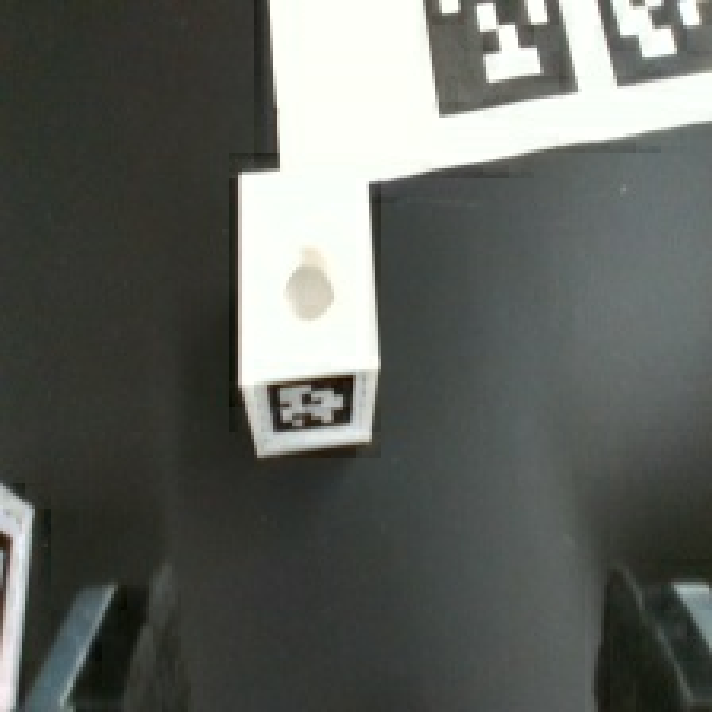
Planning a pinch grasp on the small white tagged block at column 309, row 360: how wide is it? Answer in cm.
2.9 cm
